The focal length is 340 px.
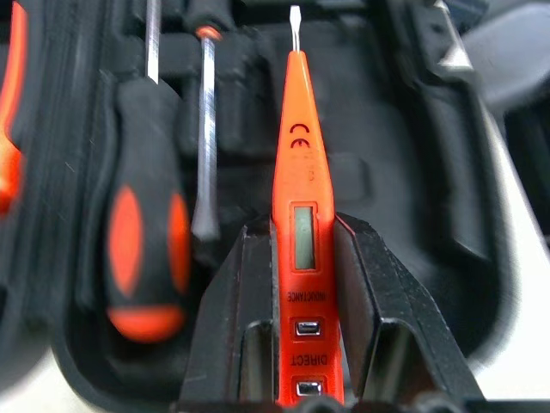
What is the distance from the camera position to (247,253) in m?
0.075

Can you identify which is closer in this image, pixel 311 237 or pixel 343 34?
pixel 311 237

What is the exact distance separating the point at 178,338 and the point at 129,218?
0.132 feet

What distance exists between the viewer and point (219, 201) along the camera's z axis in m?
0.124

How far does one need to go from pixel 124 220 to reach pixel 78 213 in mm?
17

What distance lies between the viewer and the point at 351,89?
0.144 meters

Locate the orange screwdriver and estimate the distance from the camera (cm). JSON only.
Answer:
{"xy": [302, 198], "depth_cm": 8.9}

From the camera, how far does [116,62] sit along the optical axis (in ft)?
0.428

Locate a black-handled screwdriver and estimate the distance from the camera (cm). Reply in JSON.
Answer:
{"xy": [142, 259], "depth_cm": 10.2}

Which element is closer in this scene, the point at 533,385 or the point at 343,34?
the point at 533,385

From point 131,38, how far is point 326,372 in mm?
140

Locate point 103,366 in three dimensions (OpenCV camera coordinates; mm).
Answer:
(-49, 46, 96)

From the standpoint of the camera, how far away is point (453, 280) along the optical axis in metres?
0.111

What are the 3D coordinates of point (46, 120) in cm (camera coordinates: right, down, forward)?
(-8.0, -3.1, 11.8)

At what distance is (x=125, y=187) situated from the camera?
0.358ft

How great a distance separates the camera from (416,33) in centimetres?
12.7

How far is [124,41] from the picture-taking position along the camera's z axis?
134 mm

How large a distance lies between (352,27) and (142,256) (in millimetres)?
134

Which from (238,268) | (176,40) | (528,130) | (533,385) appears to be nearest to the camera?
(238,268)
